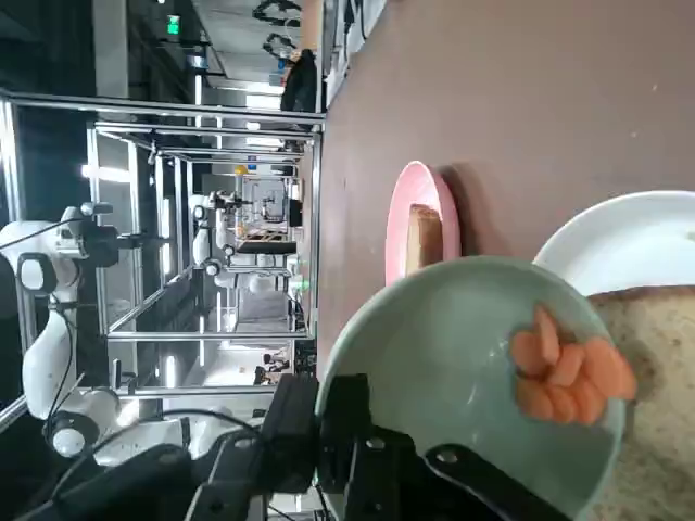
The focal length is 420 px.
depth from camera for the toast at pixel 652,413 15.4 centimeters.
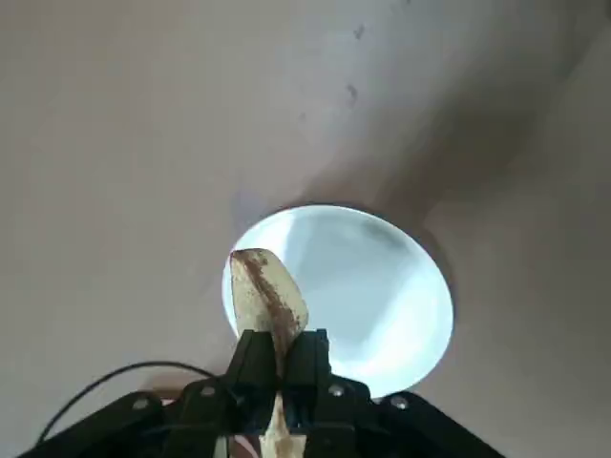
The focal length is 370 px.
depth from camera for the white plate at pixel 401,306 29.3 centimeters.
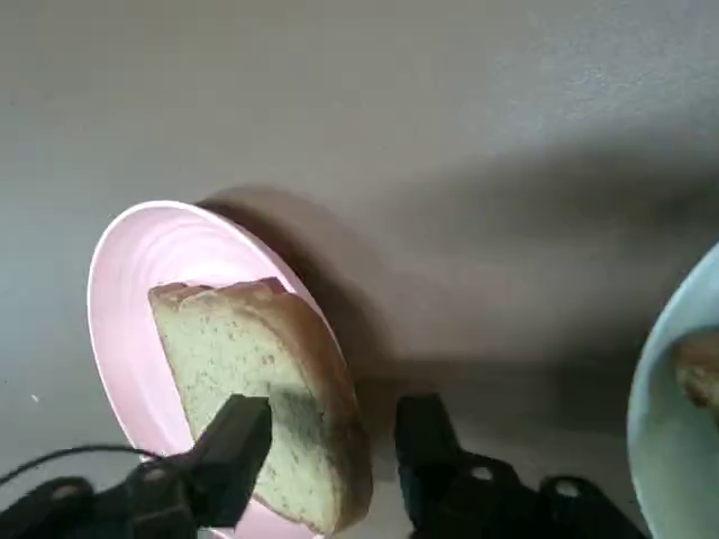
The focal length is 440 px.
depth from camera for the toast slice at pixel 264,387 17.3 centimeters.
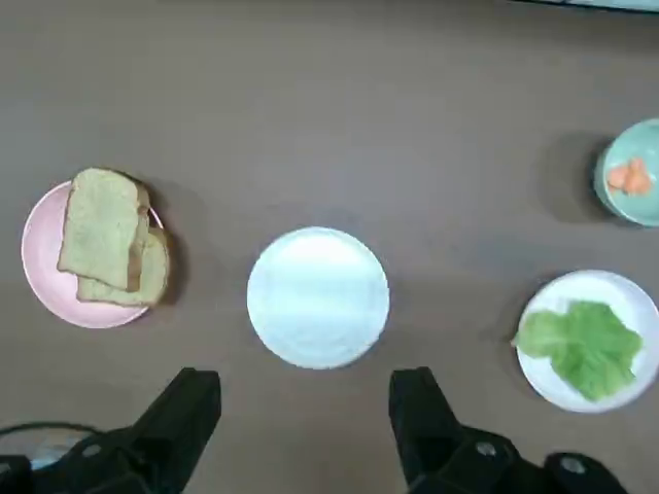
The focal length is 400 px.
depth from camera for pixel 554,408 53.4 centimeters.
